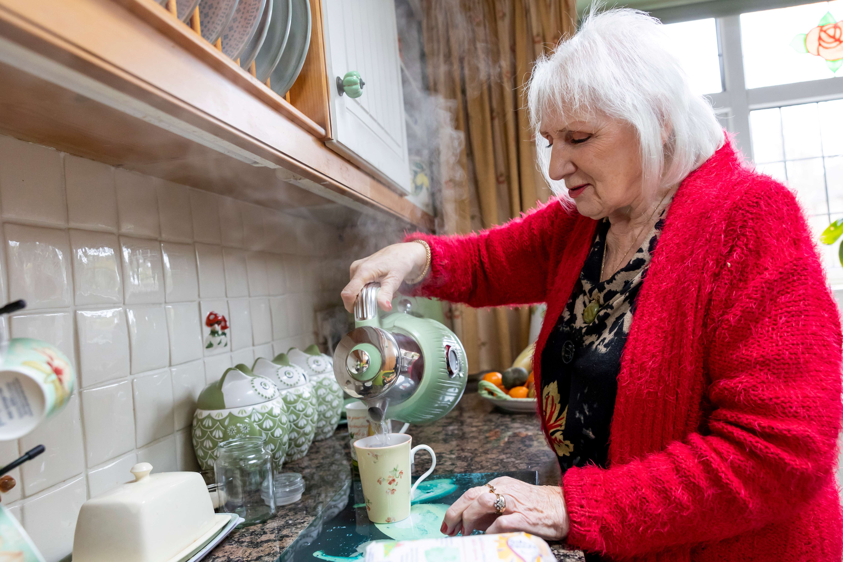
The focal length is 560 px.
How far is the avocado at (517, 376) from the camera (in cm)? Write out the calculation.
Endpoints: (501, 375), (528, 375)
Real span ≈ 7.8 cm
Apparent span = 528 - 501 = 27 px
Distance from the camera = focal length * real span / apparent span = 560 * 7.8 / 27 = 161.8 cm
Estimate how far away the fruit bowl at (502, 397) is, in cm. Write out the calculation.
Endpoints: (478, 389), (536, 410)
Real span ≈ 16.5 cm
Apparent span = sqrt((536 - 478)^2 + (410 - 389)^2) = 62 px
Distance from the camera = focal length * real span / apparent span = 560 * 16.5 / 62 = 149.0 cm
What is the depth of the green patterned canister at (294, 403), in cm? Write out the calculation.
Endpoints: (261, 357), (299, 458)
Real span ≈ 21.8 cm
Apparent span = sqrt((299 - 261)^2 + (458 - 357)^2) = 108 px
Distance from the camera = focal length * real span / apparent span = 560 * 21.8 / 108 = 113.0 cm
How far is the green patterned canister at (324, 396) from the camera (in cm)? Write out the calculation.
Endpoints: (295, 347), (325, 438)
Real span ≈ 22.3 cm
Apparent span = sqrt((325 - 295)^2 + (438 - 347)^2) = 96 px
Distance from the camera = focal length * real span / apparent span = 560 * 22.3 / 96 = 130.1 cm
